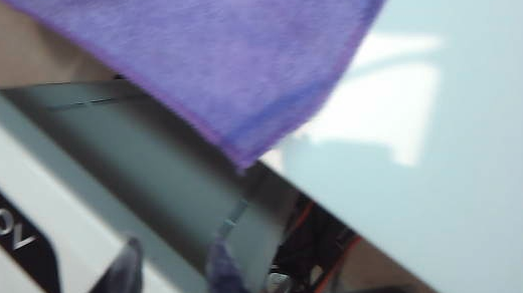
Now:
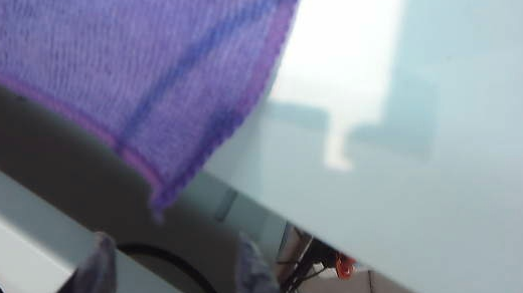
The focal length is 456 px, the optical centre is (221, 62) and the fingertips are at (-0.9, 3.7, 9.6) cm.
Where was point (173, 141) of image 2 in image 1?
[249, 128]
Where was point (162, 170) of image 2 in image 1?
[239, 146]
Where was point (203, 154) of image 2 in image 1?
[274, 138]
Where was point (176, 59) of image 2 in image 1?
[261, 73]
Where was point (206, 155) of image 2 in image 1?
[276, 138]
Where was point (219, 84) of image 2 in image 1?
[291, 94]
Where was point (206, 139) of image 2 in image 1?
[278, 129]
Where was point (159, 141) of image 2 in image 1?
[238, 128]
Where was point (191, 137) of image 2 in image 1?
[265, 127]
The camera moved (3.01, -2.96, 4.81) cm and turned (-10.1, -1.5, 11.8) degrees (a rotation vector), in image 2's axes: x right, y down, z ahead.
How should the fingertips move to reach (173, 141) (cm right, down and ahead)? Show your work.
Same point in image 1: (249, 128)
Lens distortion: small
With the camera's turn undone = (249, 128) rotated by (10.1, 1.5, -11.8) degrees = (265, 39)
Shift in y = 39 - 141 = -102 px
Pixels from centre = 39 - 62 = -23 px
Depth = (focal length × move down - pixels from centre × move ahead) / shift = (456 × (-2.96) - (-23) × 4.81) / (-102) = (-1349.76 - (-110.63)) / (-102) = -1239.13 / (-102) = 12.1 cm
Right of the camera = (x - centre x) × depth / focal length = (173 - 221) × 12.1 / 456 = -1.3 cm
Down from the camera = (y - centre y) × depth / focal length = (141 - 62) × 12.1 / 456 = 2.1 cm
Offset = (right, down, depth) - fingertips = (-1.3, 2.1, 12.1) - (-0.9, 3.7, 9.6) = (-0.4, -1.6, 2.5) cm
Between the fingers? no
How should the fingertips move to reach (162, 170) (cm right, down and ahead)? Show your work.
Same point in image 1: (239, 146)
Lens distortion: small
With the camera's turn undone = (239, 146) rotated by (10.1, 1.5, -11.8) degrees = (259, 59)
Shift in y = 59 - 170 = -111 px
Pixels from centre = 59 - 62 = -3 px
Depth = (focal length × move down - pixels from centre × move ahead) / shift = (456 × (-2.96) - (-3) × 4.81) / (-111) = (-1349.76 - (-14.43)) / (-111) = -1335.33 / (-111) = 12.0 cm
Right of the camera = (x - centre x) × depth / focal length = (162 - 221) × 12.0 / 456 = -1.6 cm
Down from the camera = (y - centre y) × depth / focal length = (170 - 62) × 12.0 / 456 = 2.8 cm
Offset = (right, down, depth) - fingertips = (-1.6, 2.8, 12.0) - (-0.9, 3.7, 9.6) = (-0.7, -0.9, 2.4) cm
Between the fingers? no
